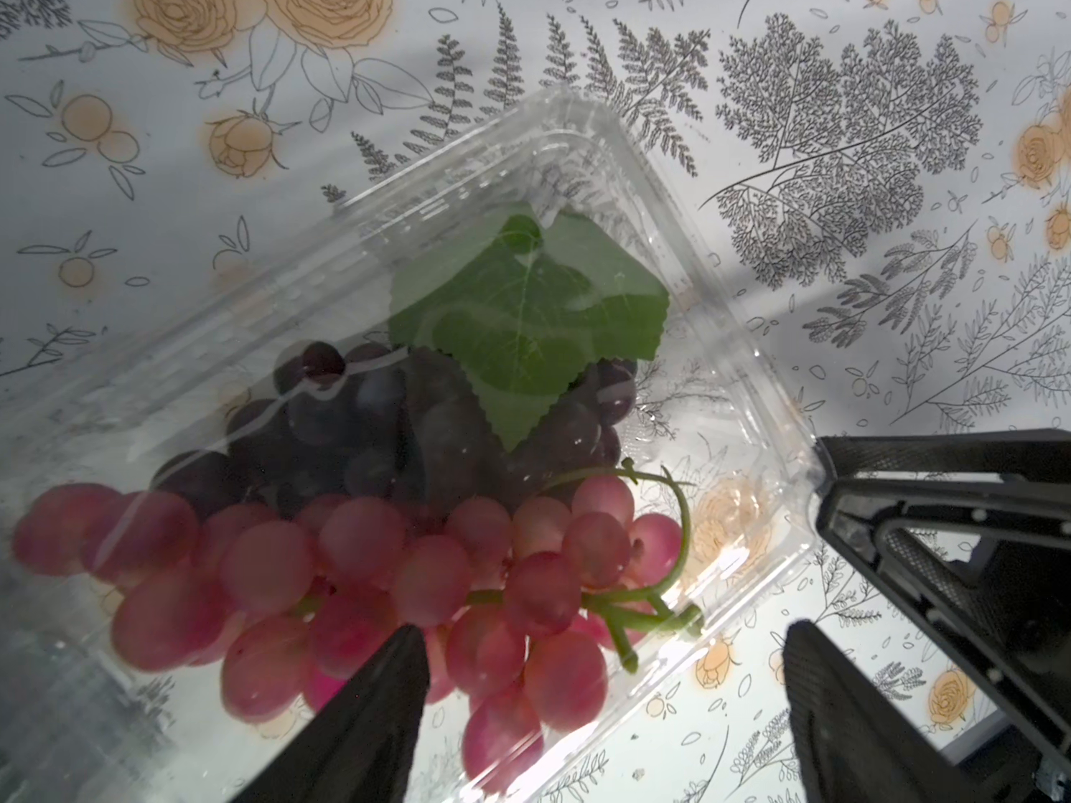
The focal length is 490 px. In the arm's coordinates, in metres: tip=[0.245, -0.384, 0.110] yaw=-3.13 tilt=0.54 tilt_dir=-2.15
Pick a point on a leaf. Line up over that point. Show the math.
Leaf: pixel (34, 105)
Where the gripper would land: (522, 505)
Error right in the image ≈ -0.139 m
Error up in the image ≈ 0.121 m
Image right, in the arm's axes = (cos(yaw), sin(yaw)) = (cos(-3.13), sin(-3.13)) = (-1.000, -0.012)
Image up, in the arm's axes = (-sin(yaw), cos(yaw)) = (0.012, -1.000)
Move = error right × image right + error up × image up = -0.139 × (-1.000, -0.012) + 0.121 × (0.012, -1.000) = (0.140, -0.119) m
New position = tip + move = (0.245, -0.384) + (0.140, -0.119) = (0.385, -0.503) m
Length of the move = √(0.140² + (-0.119)²) = 0.184 m
Lined up already (within 0.02 m)? 0.184 ≥ 0.02, so no
